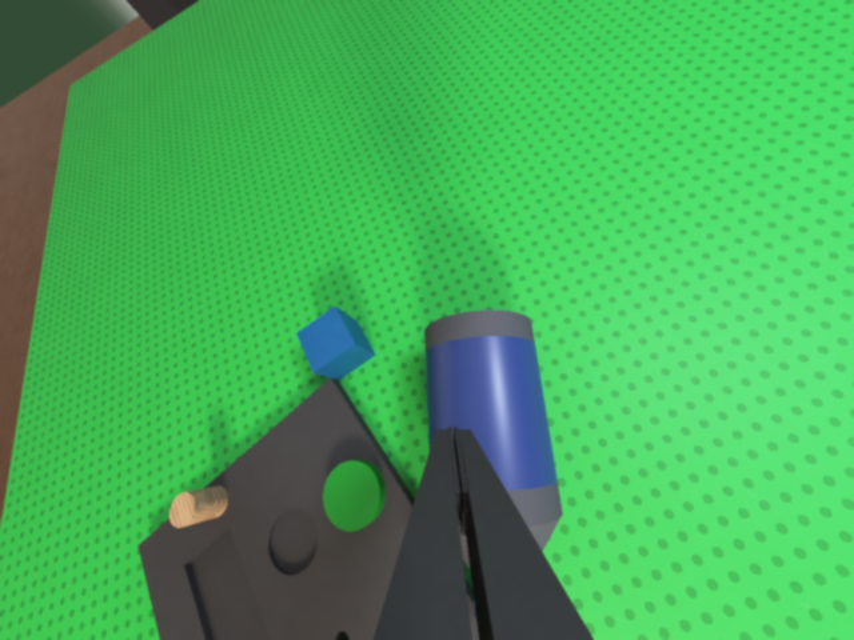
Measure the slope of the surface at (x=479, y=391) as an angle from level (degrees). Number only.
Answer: 2
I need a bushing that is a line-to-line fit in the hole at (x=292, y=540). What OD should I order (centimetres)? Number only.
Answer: 4
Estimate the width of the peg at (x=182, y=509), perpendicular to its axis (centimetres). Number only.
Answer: 2
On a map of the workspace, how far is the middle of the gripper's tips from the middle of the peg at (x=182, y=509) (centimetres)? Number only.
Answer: 21
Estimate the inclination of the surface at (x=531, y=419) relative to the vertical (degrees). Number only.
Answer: 43
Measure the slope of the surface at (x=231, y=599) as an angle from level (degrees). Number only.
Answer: 0
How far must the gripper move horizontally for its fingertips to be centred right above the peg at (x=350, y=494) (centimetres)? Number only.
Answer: 9
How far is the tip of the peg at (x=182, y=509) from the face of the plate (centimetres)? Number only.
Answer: 3
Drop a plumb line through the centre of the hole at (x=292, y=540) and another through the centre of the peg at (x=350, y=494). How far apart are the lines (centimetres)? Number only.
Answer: 6
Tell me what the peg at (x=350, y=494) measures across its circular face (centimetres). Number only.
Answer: 4
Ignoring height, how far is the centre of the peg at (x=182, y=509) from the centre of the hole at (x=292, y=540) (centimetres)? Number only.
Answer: 7
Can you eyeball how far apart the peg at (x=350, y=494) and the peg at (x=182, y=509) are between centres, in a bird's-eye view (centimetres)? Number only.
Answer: 12
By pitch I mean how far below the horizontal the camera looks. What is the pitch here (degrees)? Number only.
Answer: 66
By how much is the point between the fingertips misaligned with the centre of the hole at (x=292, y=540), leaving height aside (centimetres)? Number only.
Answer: 15
